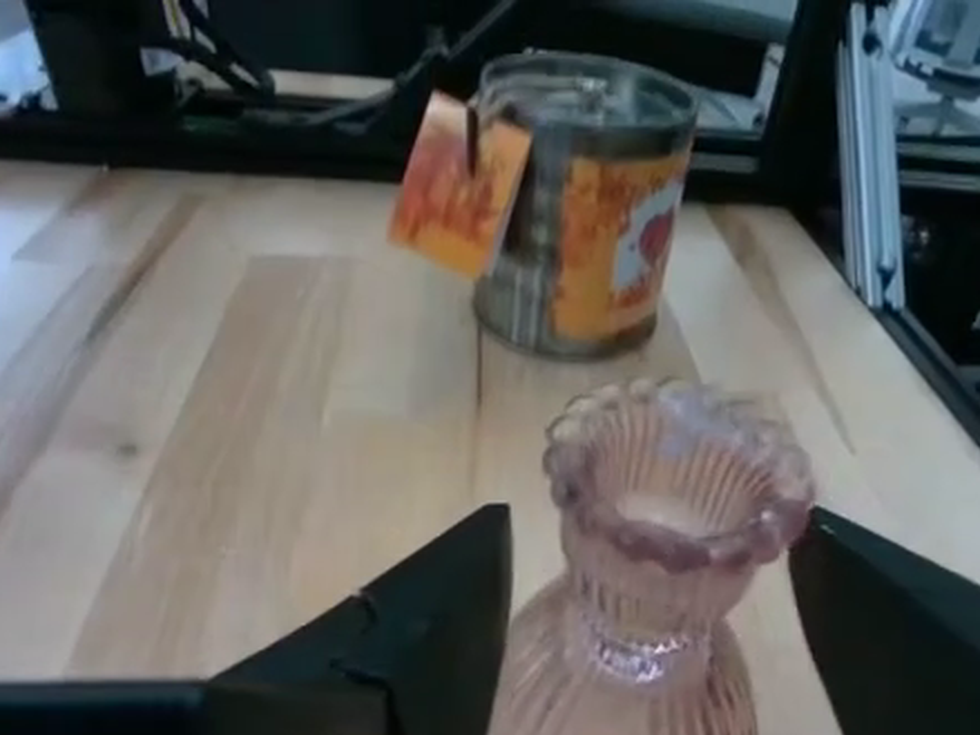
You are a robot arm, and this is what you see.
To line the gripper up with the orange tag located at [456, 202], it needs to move 5.4 centimeters to the left.
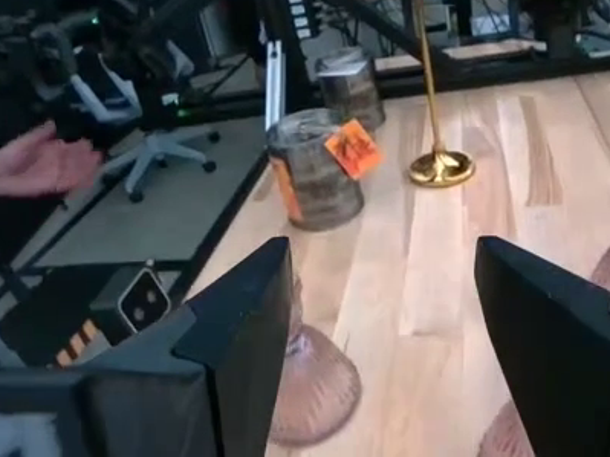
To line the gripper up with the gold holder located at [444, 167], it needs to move 8.5 centimeters to the right.
